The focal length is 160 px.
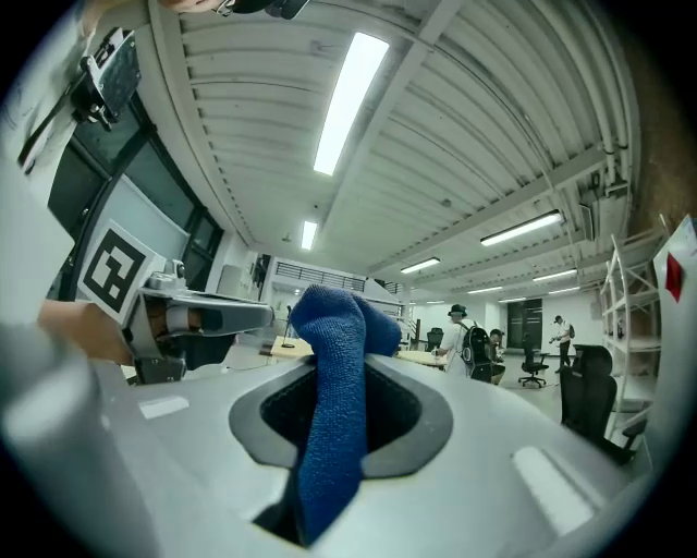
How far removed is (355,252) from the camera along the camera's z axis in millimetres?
4109

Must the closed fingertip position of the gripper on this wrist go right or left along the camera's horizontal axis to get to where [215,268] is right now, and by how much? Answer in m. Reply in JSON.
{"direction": "left", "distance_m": 2.664}

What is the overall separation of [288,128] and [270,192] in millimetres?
1160

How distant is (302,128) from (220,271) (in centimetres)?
296.4

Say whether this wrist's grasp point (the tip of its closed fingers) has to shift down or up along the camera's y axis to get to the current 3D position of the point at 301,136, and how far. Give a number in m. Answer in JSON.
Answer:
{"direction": "up", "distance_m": 1.412}

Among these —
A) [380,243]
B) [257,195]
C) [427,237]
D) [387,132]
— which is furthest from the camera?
[380,243]

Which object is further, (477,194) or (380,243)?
(380,243)

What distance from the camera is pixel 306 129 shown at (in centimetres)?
123.3

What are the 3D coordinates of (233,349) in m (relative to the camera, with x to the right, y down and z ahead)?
(-2.431, 1.615, 2.892)

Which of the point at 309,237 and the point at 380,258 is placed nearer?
the point at 309,237

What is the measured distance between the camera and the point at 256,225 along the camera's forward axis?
10.622ft

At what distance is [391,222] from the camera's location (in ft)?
8.631

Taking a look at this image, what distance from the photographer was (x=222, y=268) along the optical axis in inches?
111.52

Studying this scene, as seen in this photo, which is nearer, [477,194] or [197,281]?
[477,194]

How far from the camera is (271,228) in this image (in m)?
3.325

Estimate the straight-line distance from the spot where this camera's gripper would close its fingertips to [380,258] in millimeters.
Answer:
4295

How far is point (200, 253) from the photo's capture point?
7.894ft

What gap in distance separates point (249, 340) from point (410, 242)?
4588mm

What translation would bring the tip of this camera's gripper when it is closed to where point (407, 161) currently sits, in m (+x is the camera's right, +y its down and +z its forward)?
(0.642, -1.234, 1.369)

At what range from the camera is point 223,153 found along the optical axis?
144.6 centimetres

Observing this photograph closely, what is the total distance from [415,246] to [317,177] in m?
2.340

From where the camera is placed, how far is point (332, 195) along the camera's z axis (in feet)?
7.130

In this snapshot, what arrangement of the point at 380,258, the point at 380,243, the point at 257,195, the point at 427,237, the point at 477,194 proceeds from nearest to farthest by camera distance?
the point at 477,194 < the point at 257,195 < the point at 427,237 < the point at 380,243 < the point at 380,258

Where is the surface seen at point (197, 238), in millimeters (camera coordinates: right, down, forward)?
(-2750, -650, 2343)

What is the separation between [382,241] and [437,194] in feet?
5.219

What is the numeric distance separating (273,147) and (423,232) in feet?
8.533

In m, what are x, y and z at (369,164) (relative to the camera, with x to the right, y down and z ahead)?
(0.241, -1.200, 1.589)
